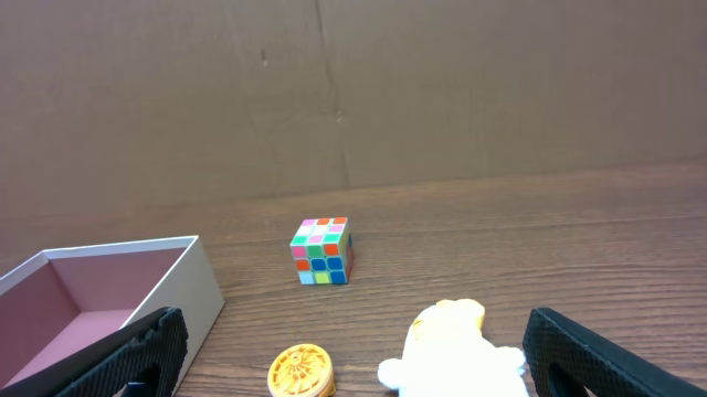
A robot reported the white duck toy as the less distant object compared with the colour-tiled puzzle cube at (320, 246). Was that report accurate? yes
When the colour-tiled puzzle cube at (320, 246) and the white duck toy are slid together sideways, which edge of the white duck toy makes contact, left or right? left
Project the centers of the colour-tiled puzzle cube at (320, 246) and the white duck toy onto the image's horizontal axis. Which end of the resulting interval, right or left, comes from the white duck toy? right
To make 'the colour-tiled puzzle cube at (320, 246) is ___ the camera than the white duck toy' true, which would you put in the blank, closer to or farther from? farther from
